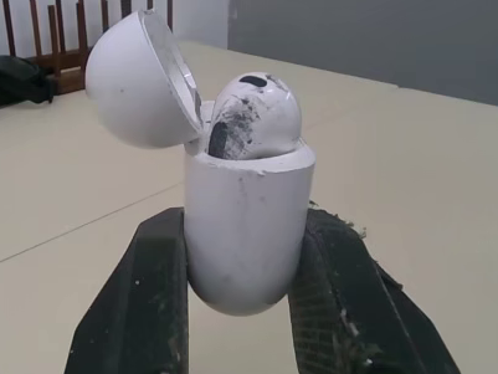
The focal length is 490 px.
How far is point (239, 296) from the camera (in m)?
0.08
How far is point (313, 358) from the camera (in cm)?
7.1
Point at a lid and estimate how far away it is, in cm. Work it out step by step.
Pixel: (140, 87)
Opposite edges: (112, 27), (169, 146)
Size in the image = √((169 - 112)² + (146 - 27)²) = 132 px
Actual size ≈ 1.9 cm
Distance = focal length × actual size / size in the image = 490 × 1.9 / 132 = 7.1 cm
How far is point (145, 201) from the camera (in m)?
0.34
